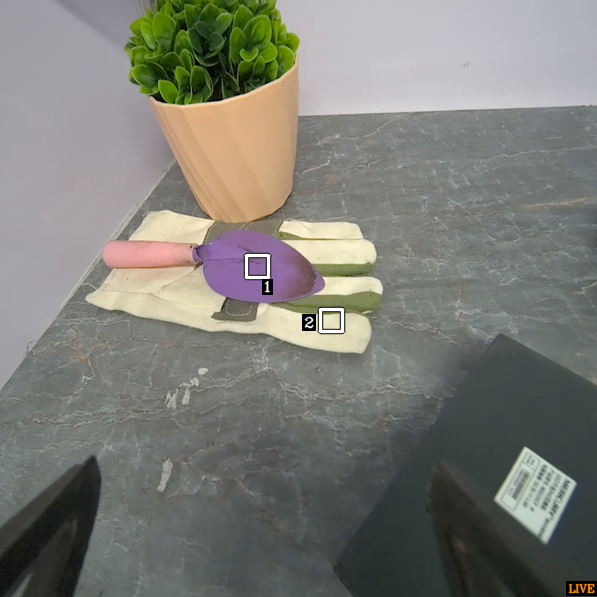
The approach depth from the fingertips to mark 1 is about 0.19 m.
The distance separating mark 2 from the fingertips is 0.17 m.
